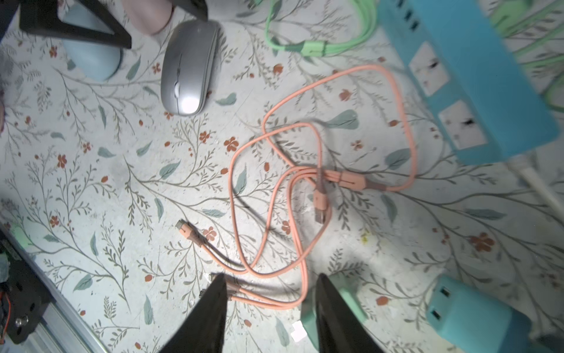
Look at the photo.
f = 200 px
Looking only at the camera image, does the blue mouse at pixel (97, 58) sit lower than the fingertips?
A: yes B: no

B

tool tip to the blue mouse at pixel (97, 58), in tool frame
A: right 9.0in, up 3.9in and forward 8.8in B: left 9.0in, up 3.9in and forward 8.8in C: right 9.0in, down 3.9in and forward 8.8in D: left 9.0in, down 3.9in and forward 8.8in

B

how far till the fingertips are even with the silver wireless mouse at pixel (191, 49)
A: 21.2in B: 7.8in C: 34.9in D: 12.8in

B

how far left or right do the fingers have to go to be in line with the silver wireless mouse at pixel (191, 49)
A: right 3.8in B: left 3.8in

B

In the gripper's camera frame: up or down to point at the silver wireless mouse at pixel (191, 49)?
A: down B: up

B

